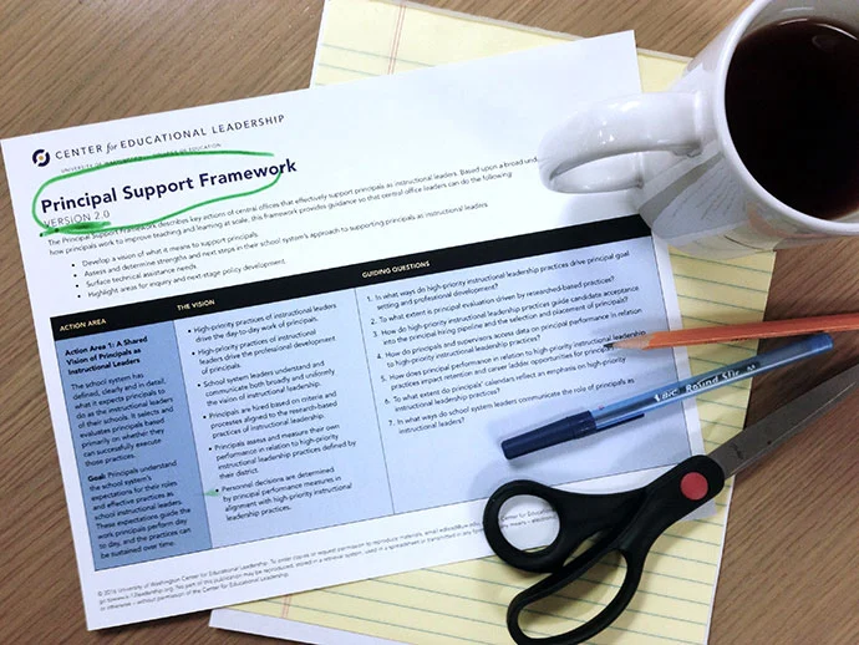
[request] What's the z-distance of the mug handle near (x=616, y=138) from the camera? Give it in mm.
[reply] 379
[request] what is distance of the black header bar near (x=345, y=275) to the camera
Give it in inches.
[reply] 18.5
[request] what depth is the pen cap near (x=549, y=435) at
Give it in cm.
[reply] 46.6
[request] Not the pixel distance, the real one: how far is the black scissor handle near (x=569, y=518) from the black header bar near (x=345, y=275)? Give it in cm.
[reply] 12.8
